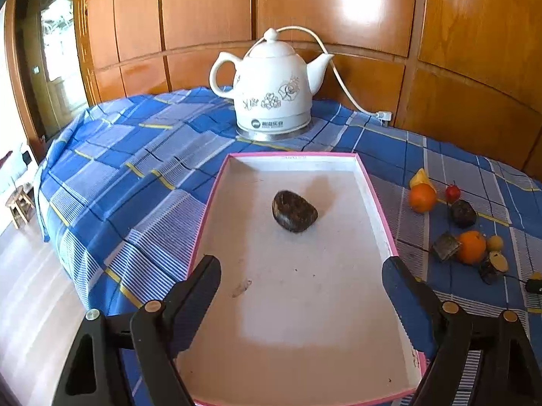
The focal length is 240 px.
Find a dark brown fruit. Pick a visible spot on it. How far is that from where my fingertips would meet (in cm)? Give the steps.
Where the fingertips would meet: pixel (300, 254), depth: about 13.1 cm
Dark brown fruit: pixel (295, 213), depth: about 23.9 cm
Ahead = object depth - fingertip depth = 23.9 - 13.1 = 10.8 cm
Right of the fingertips: about -0.6 cm
Down from the fingertips: about -1.4 cm
Total distance = sqrt(ahead^2 + right^2 + down^2) = sqrt(10.8^2 + (-0.6)^2 + (-1.4)^2) = 10.9 cm
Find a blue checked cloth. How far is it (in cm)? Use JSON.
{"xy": [123, 183], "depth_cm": 30.0}
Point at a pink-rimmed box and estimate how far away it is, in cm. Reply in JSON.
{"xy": [301, 330], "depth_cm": 17.2}
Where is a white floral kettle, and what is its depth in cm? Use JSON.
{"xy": [271, 93], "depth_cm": 35.6}
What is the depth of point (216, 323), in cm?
17.1
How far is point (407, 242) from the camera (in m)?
0.25
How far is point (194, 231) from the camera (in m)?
0.25
